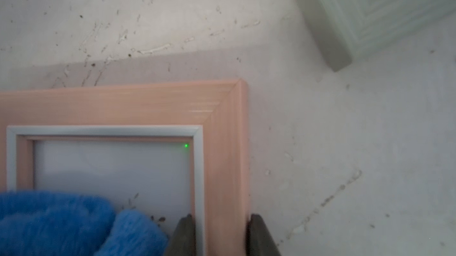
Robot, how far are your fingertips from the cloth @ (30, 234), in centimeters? 7.7 cm
